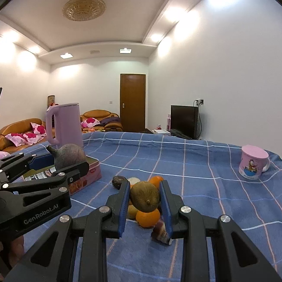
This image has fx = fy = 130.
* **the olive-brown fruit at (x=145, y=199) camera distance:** 0.101 m
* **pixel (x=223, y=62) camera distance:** 1.077 m
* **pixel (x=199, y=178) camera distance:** 0.327 m
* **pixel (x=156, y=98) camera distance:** 3.507 m
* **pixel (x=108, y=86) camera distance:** 4.097 m
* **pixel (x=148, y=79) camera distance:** 4.256 m
